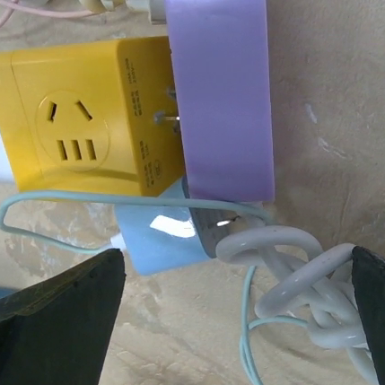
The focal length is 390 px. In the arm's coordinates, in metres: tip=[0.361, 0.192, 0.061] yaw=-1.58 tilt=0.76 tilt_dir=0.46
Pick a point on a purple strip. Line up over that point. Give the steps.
Purple strip: at (217, 89)
Spot straight below the gripper: (236, 260)
Offset right in the picture: about 0.001 m
Offset up in the picture: about 0.061 m
Picture right, in the arm's axes = (cos(yaw), sin(yaw)) = (cos(-1.58), sin(-1.58)) = (-0.009, -1.000)
Picture up, in the arm's axes = (-sin(yaw), cos(yaw)) = (1.000, -0.009)
Move = offset right * picture right + offset up * picture up = 0.001 * (-0.009, -1.000) + 0.061 * (1.000, -0.009) = (0.061, -0.002) m
Goal = tip + move = (0.361, 0.192) + (0.061, -0.002) = (0.422, 0.190) m
Distance to move = sqrt(0.061^2 + (-0.002)^2) = 0.061 m
Already lined up (within 0.02 m)? 0.061 >= 0.02, so no
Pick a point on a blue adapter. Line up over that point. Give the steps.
Blue adapter: at (162, 235)
Spot straight below the gripper: (236, 260)
Offset right in the picture: about -0.045 m
Offset up in the picture: about 0.001 m
Picture right, in the arm's axes = (cos(yaw), sin(yaw)) = (cos(-1.58), sin(-1.58)) = (-0.009, -1.000)
Picture up, in the arm's axes = (-sin(yaw), cos(yaw)) = (1.000, -0.009)
Move = offset right * picture right + offset up * picture up = -0.045 * (-0.009, -1.000) + 0.001 * (1.000, -0.009) = (0.001, 0.045) m
Goal = tip + move = (0.361, 0.192) + (0.001, 0.045) = (0.362, 0.237) m
Distance to move = sqrt(0.001^2 + 0.045^2) = 0.045 m
Already lined up (within 0.02 m)? 0.045 >= 0.02, so no
